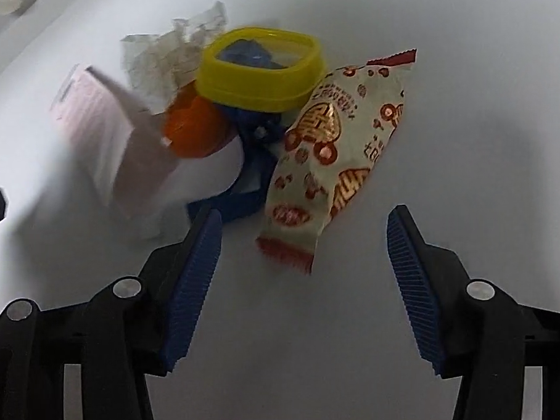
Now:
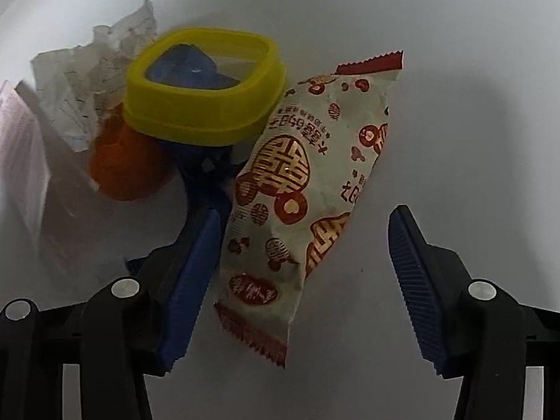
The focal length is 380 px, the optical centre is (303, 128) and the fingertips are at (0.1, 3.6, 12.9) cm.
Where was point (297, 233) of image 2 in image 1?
[329, 173]
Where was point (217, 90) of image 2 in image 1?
[273, 69]
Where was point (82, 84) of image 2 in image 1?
[162, 62]
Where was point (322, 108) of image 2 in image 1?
[353, 87]
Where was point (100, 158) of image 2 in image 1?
[174, 121]
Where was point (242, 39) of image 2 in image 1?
[291, 37]
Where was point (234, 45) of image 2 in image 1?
[285, 41]
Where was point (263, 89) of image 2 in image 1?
[307, 73]
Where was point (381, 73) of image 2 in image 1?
[399, 65]
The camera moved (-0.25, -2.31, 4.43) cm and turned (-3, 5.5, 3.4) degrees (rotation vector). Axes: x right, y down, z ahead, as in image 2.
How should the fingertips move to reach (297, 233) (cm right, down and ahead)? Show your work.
Match in image 1: (329, 173)
Lens distortion: small
Corrected for the turn = (329, 173) rotated by (3, -5.5, -3.4) degrees = (294, 152)
Shift in y = 152 − 233 = -81 px
Pixels from centre = 152 − 128 = 24 px
Depth = (focal length × move down − pixels from centre × move ahead) ÷ shift = (380 × (-2.31) − 24 × 4.43) ÷ (-81) = (-877.8 − 106.32) ÷ (-81) = -984.12 ÷ (-81) = 12.1 cm
Right of the camera = (x − centre x) × depth ÷ focal length = (297 − 303) × 12.1 ÷ 380 = -0.2 cm
Down from the camera = (y − centre y) × depth ÷ focal length = (233 − 128) × 12.1 ÷ 380 = 3.3 cm
From the fingertips = (right, down, depth) − fingertips = (-0.2, 3.3, 12.1) − (0.1, 3.6, 12.9) = (-0.3, -0.3, -0.8) cm
If I closed now, would that point be between the fingertips? yes
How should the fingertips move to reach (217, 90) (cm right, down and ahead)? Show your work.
Match in image 1: (273, 69)
Lens distortion: small
Corrected for the turn = (273, 69) rotated by (3, -5.5, -3.4) degrees = (231, 51)
Shift in y = 51 − 90 = -39 px
Pixels from centre = 51 − 128 = -77 px
Depth = (focal length × move down − pixels from centre × move ahead) ÷ shift = (380 × (-2.31) − (-77) × 4.43) ÷ (-39) = (-877.8 − (-341.11)) ÷ (-39) = -536.69 ÷ (-39) = 13.8 cm
Right of the camera = (x − centre x) × depth ÷ focal length = (217 − 303) × 13.8 ÷ 380 = -3.1 cm
Down from the camera = (y − centre y) × depth ÷ focal length = (90 − 128) × 13.8 ÷ 380 = -1.4 cm
From the fingertips = (right, down, depth) − fingertips = (-3.1, -1.4, 13.8) − (0.1, 3.6, 12.9) = (-3.2, -5.0, 0.9) cm
If I closed now, would that point be between the fingertips? no
